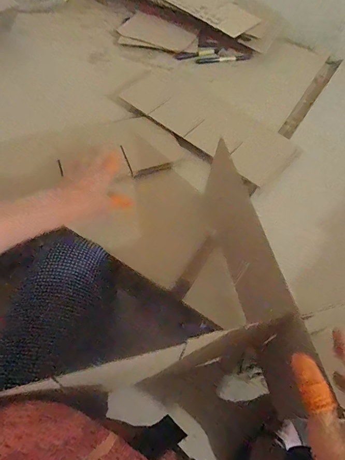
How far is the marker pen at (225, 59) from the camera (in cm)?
76.9
